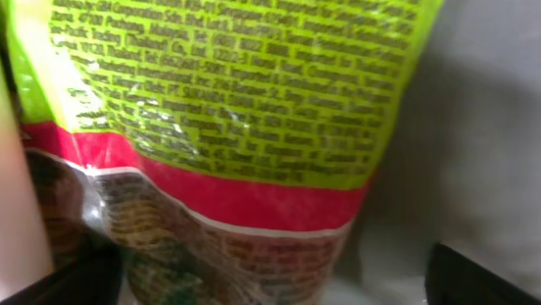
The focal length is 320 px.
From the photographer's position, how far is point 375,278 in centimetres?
10.1

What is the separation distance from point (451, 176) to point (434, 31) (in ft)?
0.12

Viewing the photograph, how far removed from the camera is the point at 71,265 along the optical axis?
0.07m

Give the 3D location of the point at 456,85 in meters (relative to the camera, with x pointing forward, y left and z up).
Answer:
(0.077, -0.045, 0.016)

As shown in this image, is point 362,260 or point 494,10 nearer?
point 494,10

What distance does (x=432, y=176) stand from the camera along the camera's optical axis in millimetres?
87

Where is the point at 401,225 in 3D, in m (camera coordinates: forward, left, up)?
(0.094, -0.039, -0.021)

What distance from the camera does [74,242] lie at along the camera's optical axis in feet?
0.27

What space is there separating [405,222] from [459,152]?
0.082 ft

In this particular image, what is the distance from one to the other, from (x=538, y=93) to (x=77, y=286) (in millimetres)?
118

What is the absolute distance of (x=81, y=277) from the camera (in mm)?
74

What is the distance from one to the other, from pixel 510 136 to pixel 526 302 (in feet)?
0.13

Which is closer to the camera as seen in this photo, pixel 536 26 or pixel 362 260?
pixel 536 26

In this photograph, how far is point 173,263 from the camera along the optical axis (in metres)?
0.08

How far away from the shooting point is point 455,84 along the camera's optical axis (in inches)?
3.05

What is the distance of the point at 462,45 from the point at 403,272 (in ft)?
0.22

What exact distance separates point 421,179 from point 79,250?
9.3 centimetres

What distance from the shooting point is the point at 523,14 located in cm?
7.0

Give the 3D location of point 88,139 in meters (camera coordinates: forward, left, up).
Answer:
(0.065, 0.038, 0.003)

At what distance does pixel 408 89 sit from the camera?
0.08 m
